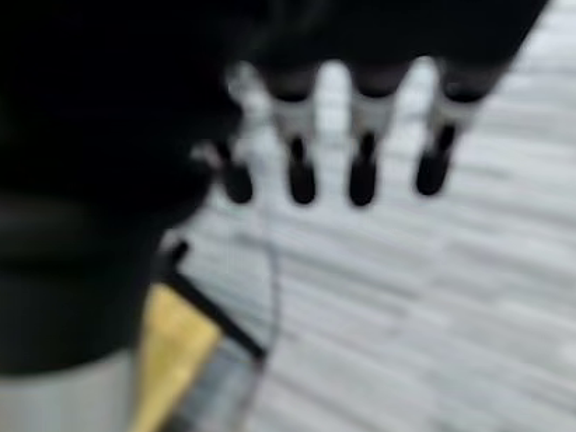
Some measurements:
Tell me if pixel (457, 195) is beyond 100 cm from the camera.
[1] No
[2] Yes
[1] No
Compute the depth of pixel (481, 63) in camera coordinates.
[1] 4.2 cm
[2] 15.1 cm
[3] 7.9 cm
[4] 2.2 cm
[3] 7.9 cm
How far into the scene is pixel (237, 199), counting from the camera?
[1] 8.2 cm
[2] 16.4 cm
[2] 16.4 cm
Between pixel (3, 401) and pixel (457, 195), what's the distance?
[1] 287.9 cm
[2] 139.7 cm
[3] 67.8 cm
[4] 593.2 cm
[3] 67.8 cm
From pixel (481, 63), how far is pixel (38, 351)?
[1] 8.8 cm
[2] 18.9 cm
[1] 8.8 cm
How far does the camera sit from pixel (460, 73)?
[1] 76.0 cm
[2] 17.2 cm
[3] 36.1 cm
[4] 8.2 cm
[4] 8.2 cm
